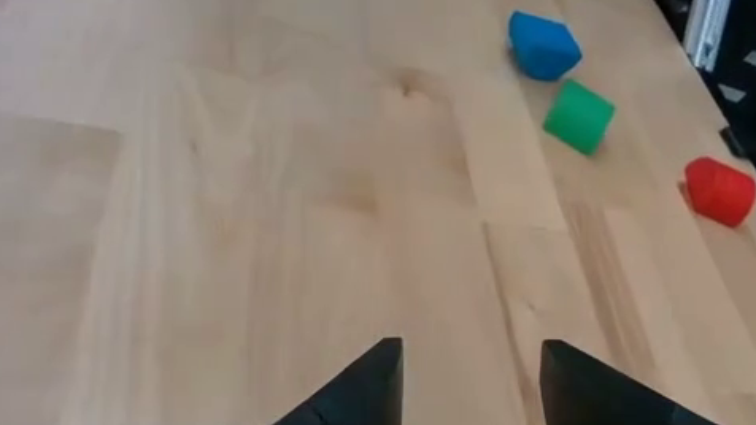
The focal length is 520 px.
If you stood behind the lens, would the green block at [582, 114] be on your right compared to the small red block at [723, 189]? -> no
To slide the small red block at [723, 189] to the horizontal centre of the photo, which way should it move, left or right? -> left
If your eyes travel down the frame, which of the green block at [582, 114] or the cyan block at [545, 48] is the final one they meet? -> the green block
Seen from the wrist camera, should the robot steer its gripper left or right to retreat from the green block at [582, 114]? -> left
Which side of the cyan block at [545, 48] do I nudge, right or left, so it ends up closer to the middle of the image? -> right
